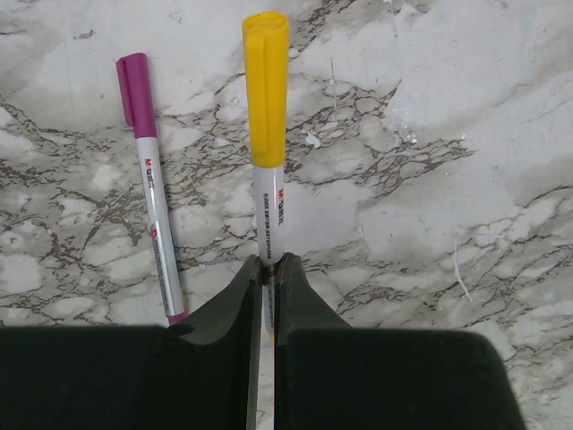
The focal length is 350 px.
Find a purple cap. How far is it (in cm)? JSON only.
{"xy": [132, 66], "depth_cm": 16.9}
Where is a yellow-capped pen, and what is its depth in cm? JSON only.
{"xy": [267, 29], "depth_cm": 8.5}
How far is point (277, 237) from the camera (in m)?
0.130
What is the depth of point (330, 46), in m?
0.186
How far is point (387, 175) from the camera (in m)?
0.196
